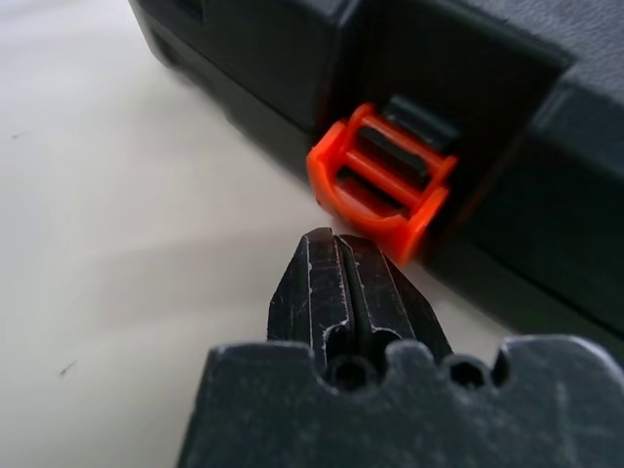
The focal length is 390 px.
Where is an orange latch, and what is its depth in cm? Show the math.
Position in the image: (358, 184)
Edge pixels: (319, 141), (434, 215)
Size in the image = sqrt((434 - 319)**2 + (215 - 141)**2) = 137 px
Physical size ~ 2.9 cm
Depth = focal length * physical size / size in the image = 390 * 2.9 / 137 = 8.3 cm
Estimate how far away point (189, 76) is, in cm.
13.4
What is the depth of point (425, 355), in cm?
5.2
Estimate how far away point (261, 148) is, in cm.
12.6
